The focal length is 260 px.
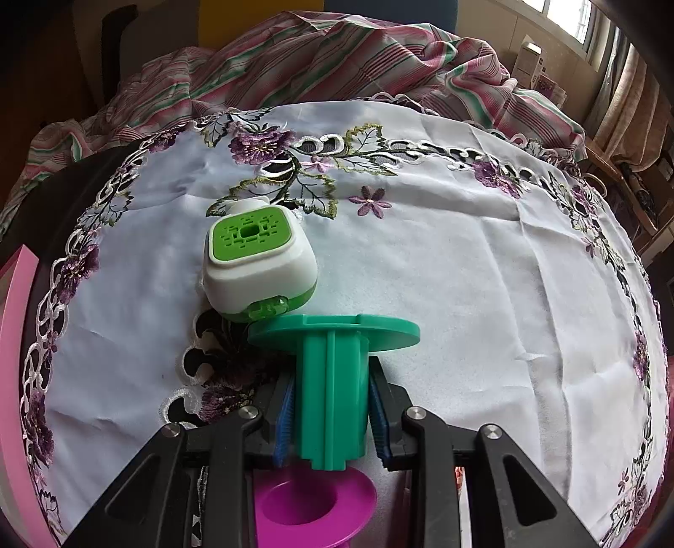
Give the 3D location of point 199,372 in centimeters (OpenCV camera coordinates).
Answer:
(-6.8, 4.0, 11.7)

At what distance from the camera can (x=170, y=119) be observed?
1.089ft

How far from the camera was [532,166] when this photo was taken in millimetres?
223

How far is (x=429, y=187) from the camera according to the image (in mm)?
182

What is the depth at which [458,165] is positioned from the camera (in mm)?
206

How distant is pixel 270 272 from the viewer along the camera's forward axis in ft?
0.327

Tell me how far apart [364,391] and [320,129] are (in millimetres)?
236

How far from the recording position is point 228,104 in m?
0.363

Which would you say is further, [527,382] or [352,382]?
[527,382]

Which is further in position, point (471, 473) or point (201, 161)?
point (201, 161)

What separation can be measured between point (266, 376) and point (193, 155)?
0.215 metres

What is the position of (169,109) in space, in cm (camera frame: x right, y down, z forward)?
(-30.8, -35.1, 32.4)

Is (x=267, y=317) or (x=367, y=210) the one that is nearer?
(x=267, y=317)

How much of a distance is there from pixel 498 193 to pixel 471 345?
0.159 meters

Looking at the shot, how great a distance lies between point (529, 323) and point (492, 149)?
8.48 inches

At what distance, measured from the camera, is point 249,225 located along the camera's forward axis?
0.368ft

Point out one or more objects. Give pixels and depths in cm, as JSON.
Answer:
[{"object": "green plastic flanged spool", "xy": [333, 380], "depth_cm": 9.0}]

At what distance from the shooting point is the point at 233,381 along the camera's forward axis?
11.7 centimetres
